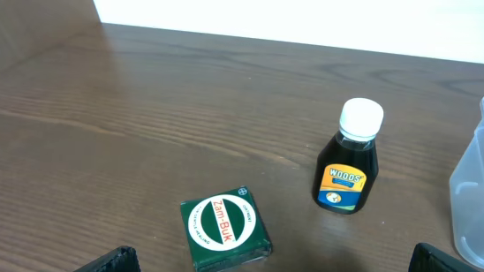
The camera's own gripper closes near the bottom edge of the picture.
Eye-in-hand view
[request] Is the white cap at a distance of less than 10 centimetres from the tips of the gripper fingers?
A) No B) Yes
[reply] A) No
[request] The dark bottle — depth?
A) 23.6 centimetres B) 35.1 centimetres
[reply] A) 23.6 centimetres
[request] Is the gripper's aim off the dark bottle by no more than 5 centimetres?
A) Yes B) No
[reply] B) No
